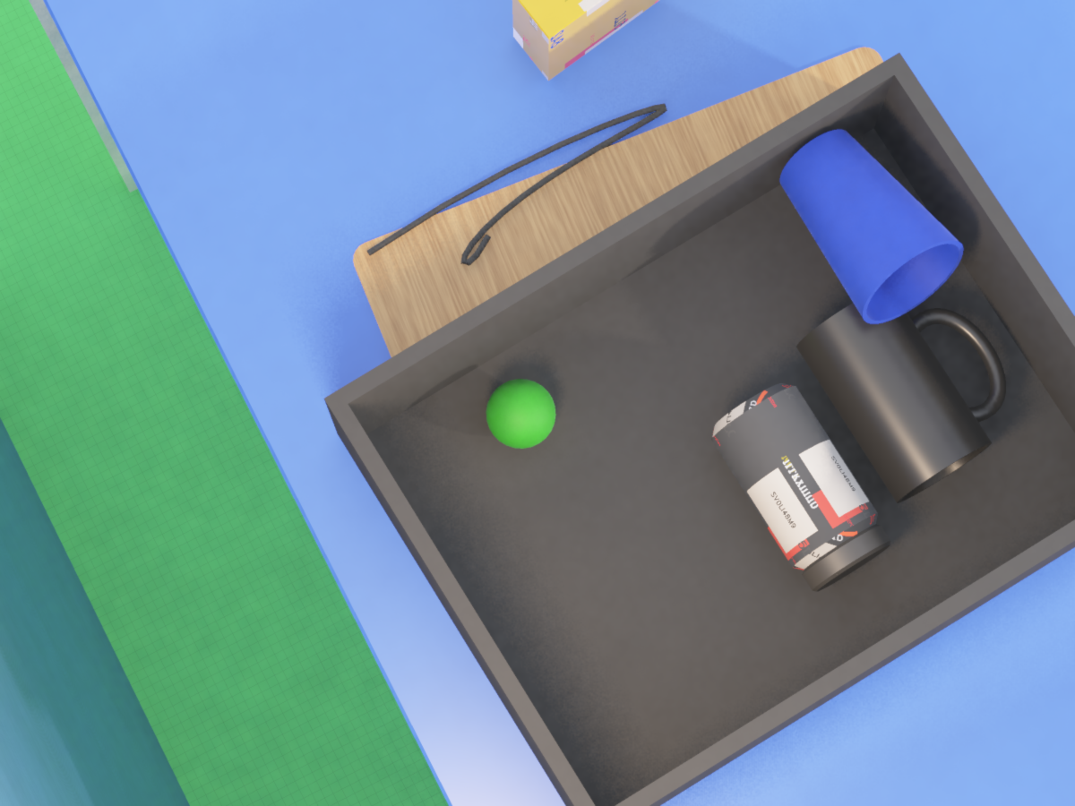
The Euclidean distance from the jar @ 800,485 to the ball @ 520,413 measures 0.2 m.
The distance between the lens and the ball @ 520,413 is 1.9 m.
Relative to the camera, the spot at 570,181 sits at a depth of 1.9 m.
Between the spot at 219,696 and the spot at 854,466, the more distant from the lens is the spot at 219,696.
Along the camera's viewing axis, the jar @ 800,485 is 1.8 m out.
